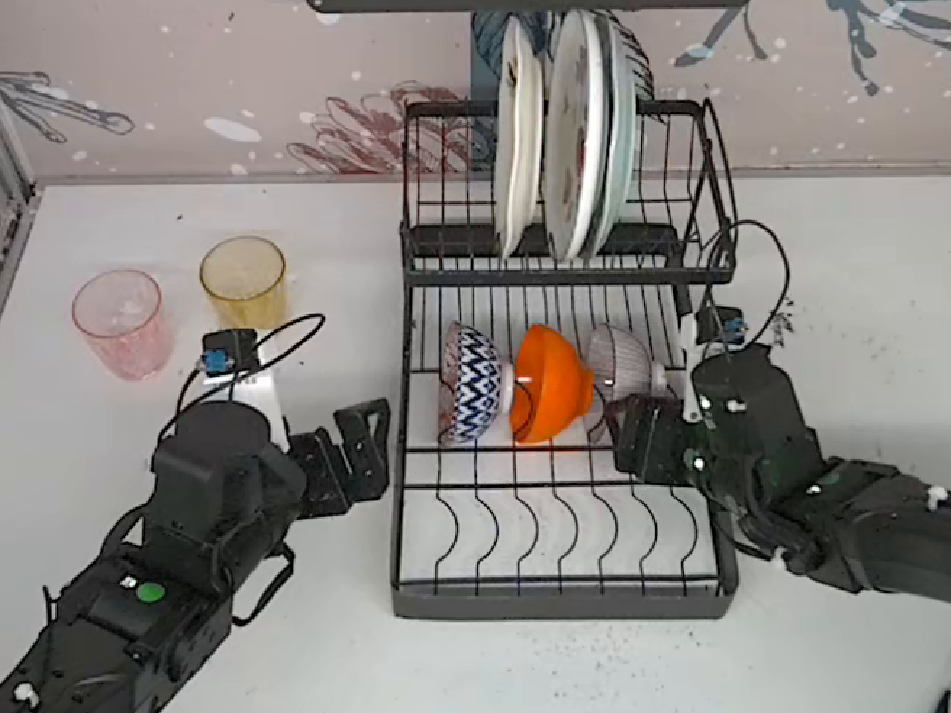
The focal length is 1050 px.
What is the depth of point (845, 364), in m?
1.09
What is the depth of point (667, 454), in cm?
83.2
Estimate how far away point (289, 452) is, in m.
0.73
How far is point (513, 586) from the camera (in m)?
0.89
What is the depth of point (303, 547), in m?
0.74
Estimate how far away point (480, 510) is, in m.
0.95
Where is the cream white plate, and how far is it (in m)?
(519, 92), 0.761 m
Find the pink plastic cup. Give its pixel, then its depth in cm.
(126, 329), 100.2 cm
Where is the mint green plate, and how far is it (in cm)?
(602, 74), 76.7 cm
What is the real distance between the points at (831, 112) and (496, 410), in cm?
57.3
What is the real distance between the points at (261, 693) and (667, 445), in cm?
38.7
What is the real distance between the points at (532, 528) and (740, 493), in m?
0.24
